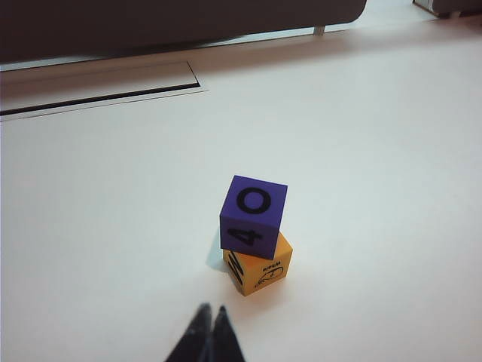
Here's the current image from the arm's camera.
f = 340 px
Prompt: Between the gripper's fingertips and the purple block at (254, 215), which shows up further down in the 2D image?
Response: the gripper's fingertips

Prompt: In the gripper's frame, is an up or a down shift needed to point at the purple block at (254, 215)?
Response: down

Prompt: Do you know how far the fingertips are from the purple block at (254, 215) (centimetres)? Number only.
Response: 19.3

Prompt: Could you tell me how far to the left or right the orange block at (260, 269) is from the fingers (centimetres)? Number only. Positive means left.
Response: -2.0

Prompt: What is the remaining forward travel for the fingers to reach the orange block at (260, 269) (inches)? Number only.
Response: 6.9

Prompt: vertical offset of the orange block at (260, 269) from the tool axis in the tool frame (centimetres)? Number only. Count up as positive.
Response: -14.7

